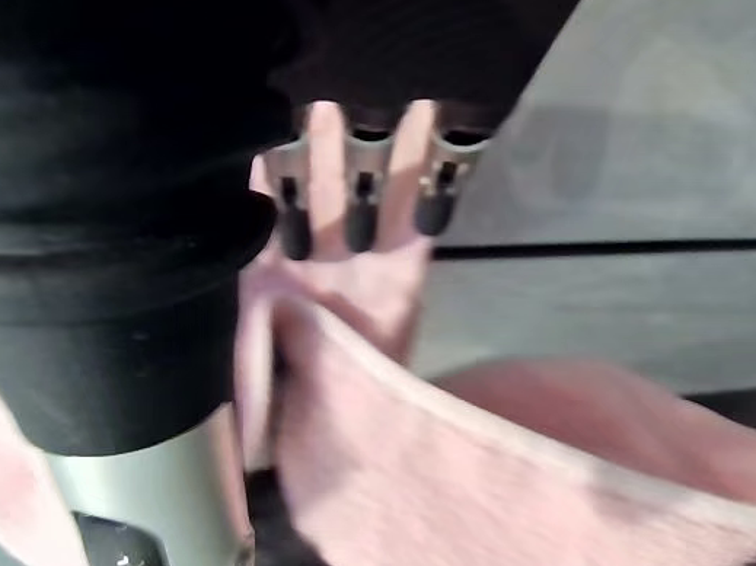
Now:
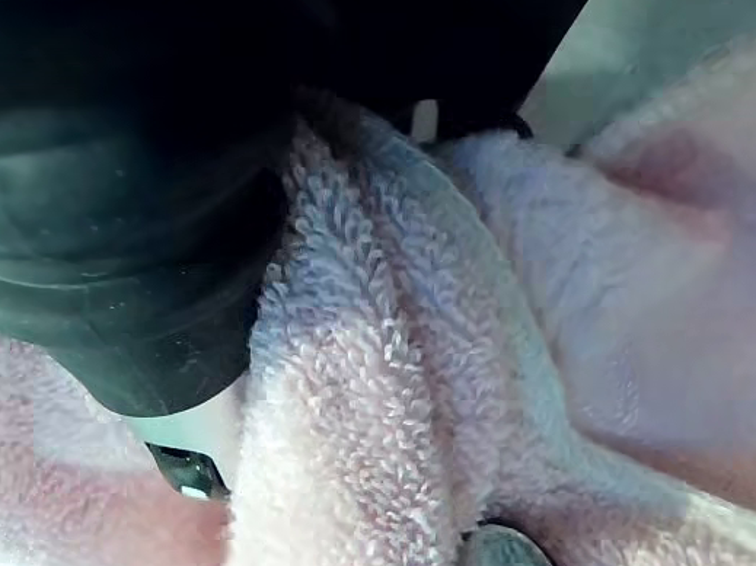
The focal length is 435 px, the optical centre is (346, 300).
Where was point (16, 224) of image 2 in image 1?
on the gripper
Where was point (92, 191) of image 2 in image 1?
on the gripper
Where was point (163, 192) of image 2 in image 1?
on the gripper
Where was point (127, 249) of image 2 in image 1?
on the gripper
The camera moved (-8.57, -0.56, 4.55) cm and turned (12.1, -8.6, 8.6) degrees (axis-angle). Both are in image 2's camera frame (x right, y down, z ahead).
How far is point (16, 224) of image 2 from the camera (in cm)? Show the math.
Same point in image 1: it moves with the camera, so can't triangulate
Depth by eye ≈ 5.6 cm
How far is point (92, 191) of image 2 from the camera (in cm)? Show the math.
Same point in image 1: it moves with the camera, so can't triangulate
Depth by eye ≈ 5.5 cm
